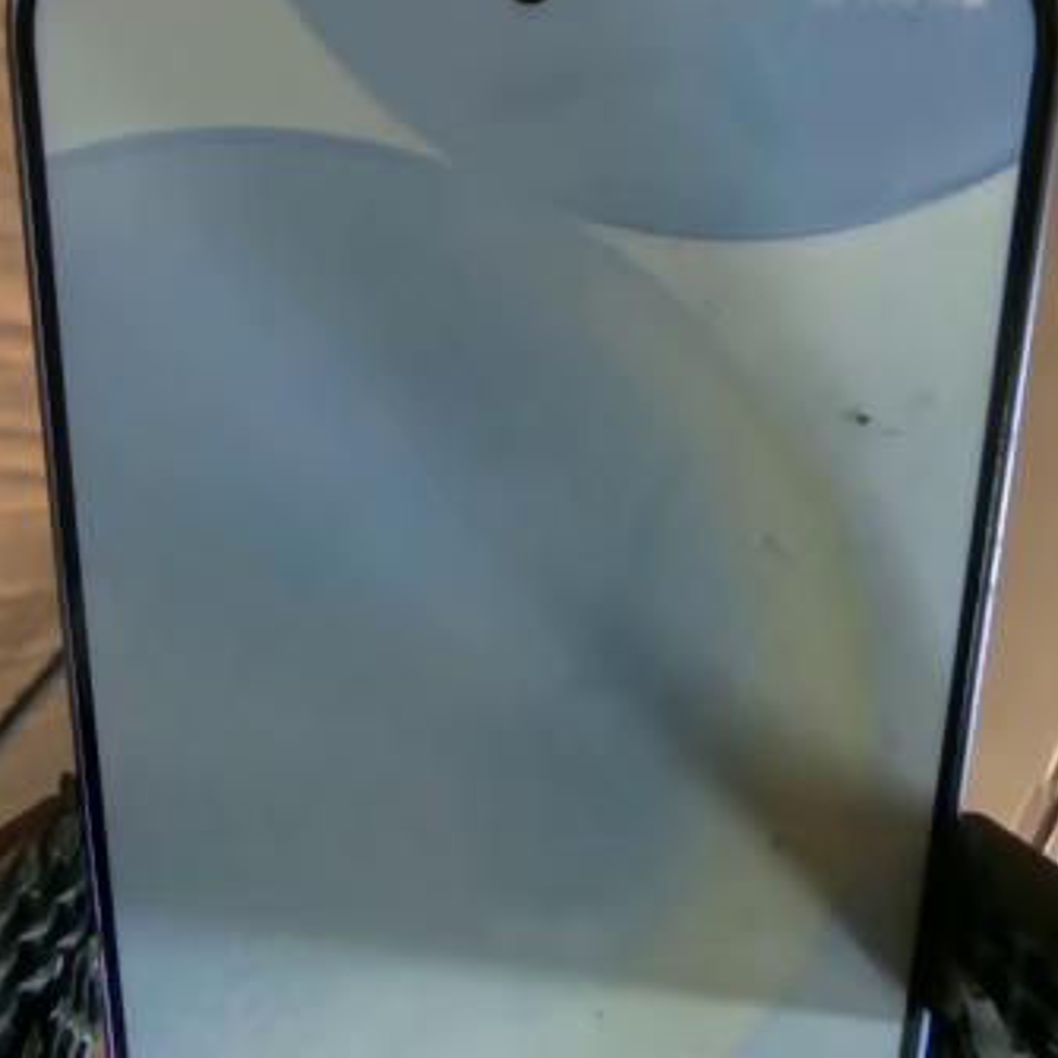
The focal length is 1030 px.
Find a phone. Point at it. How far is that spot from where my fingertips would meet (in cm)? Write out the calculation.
Where the fingertips would meet: at (520, 854), depth ≈ 9.5 cm
Phone: at (538, 206), depth ≈ 7.6 cm
Forward = object depth - fingertip depth = 7.6 - 9.5 = -1.9 cm
Right of the fingertips ≈ 0.2 cm
Down from the fingertips ≈ -5.5 cm
Straight-line distance = sqrt(forward^2 + right^2 + down^2) = sqrt((-1.9)^2 + 0.2^2 + (-5.5)^2) = 5.8 cm
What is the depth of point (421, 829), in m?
0.09
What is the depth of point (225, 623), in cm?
8.3
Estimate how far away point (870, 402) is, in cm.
7.8
